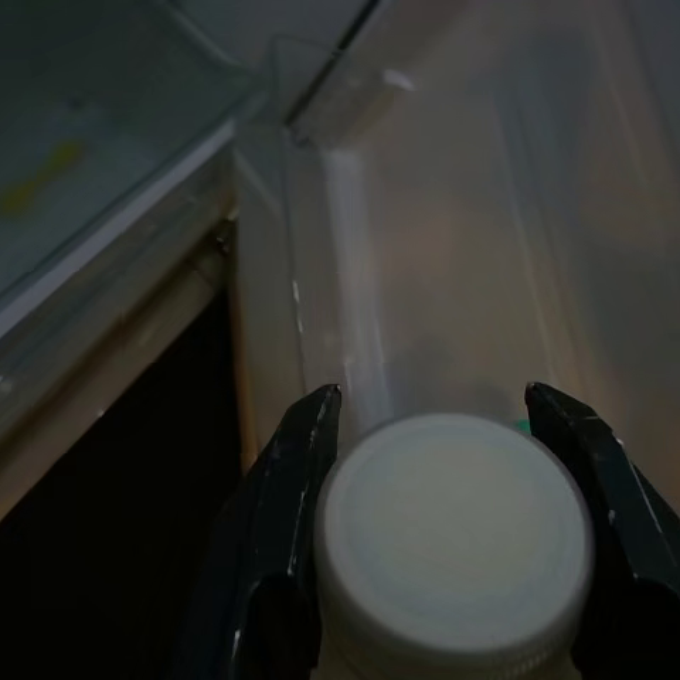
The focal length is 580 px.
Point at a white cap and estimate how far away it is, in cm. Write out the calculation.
Location: (455, 539)
Edges: (316, 546), (591, 546)
Apparent span = 591 - 316 = 275 px
True span ≈ 3.4 cm
Depth = focal length × true span / apparent span = 580 × 3.4 / 275 = 7.2 cm
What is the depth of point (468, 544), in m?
0.071
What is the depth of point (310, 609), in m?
0.069
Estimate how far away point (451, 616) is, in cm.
6.5
